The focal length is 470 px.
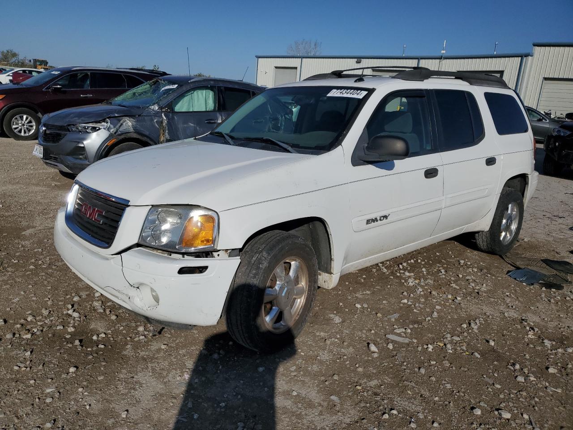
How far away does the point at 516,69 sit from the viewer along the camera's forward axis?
24.7 metres

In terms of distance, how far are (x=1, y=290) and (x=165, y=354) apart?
1.67 m

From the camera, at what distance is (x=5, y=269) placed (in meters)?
4.14

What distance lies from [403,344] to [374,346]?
24cm

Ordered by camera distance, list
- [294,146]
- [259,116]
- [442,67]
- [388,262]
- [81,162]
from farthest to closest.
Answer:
[442,67], [81,162], [388,262], [259,116], [294,146]

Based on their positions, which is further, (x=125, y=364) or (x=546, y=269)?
(x=546, y=269)

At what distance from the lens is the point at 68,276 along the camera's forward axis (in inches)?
161

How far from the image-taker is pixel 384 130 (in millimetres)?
3705

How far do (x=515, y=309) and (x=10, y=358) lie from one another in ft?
12.6

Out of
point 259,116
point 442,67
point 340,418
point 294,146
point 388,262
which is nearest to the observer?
point 340,418

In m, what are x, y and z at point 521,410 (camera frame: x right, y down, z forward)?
(1.36, 1.13, 2.72)

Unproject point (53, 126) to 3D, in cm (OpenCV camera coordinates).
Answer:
(-338, -128, 682)

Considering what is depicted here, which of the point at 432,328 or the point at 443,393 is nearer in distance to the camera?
the point at 443,393

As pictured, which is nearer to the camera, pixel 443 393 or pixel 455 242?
pixel 443 393

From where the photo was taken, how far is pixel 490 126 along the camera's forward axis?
4668 mm

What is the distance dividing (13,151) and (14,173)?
2306 millimetres

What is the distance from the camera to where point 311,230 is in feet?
11.0

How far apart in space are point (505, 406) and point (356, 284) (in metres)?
1.78

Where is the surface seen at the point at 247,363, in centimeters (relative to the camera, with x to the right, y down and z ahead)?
(-25, 97, 305)

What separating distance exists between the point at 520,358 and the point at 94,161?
18.8ft

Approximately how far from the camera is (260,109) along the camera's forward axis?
422 centimetres

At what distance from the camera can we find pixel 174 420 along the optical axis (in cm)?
250

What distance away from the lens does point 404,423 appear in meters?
2.56
